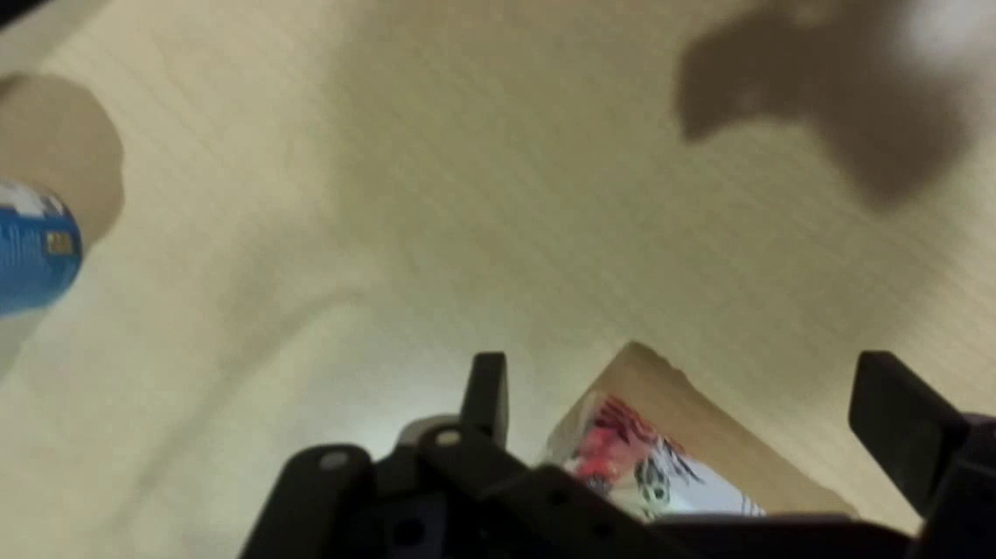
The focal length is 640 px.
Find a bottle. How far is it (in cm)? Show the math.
Location: (40, 237)
Endpoints: (41, 191), (41, 307)
Apparent size = 307 − 191 = 116 px
True size ≈ 5.8 cm
Depth = focal length × true size ÷ apparent size = 640 × 5.8 ÷ 116 = 32.0 cm
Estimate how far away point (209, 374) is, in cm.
36.3
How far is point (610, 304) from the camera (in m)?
0.342
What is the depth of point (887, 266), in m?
0.329
